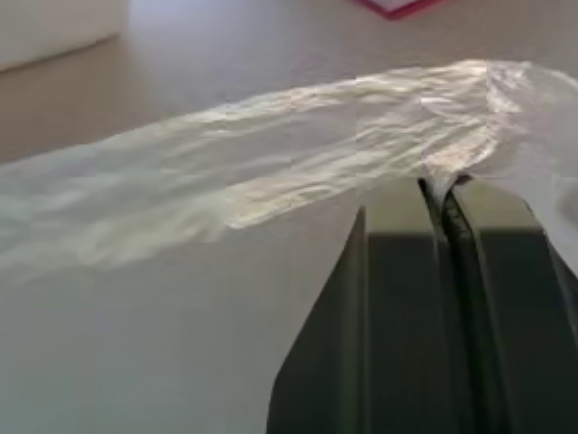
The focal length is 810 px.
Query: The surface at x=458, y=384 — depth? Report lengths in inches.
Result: 2.5 inches.
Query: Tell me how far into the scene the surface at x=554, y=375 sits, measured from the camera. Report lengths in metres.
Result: 0.063 metres.
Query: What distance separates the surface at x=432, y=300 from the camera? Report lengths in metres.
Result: 0.070 metres.
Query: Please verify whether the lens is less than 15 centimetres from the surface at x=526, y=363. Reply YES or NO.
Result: YES.
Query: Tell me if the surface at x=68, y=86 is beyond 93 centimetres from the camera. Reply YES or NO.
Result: NO.
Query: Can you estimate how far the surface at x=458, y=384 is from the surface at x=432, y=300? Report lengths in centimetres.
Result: 0.9 centimetres.
